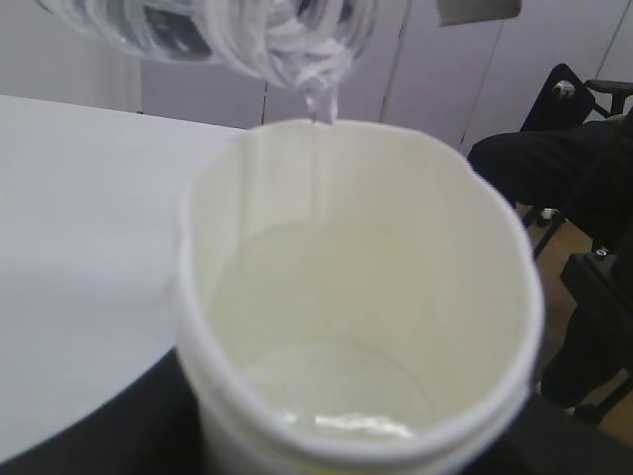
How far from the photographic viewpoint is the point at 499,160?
121.7 centimetres

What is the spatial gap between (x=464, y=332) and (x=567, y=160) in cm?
122.2

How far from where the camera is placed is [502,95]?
1780 millimetres

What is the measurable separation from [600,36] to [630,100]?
38.8 centimetres

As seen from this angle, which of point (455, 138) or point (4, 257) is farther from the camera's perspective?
point (455, 138)

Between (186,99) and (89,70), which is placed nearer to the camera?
(89,70)

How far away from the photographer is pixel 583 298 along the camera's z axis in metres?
0.33

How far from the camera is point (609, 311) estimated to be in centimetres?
30.6

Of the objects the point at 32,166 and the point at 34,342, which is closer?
the point at 34,342

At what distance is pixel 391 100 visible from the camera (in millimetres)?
1686

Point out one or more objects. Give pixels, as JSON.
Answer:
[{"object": "paper cup", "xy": [361, 307]}]

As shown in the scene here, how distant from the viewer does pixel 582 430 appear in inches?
2.84

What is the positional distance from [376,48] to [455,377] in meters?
1.60

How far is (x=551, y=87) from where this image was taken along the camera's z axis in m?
1.32

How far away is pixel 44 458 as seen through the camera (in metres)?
0.07

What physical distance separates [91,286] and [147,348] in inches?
2.45

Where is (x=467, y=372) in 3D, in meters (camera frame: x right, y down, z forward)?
(0.028, 0.025, 0.091)

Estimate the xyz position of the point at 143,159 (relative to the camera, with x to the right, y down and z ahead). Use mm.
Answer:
(-157, -71, 443)
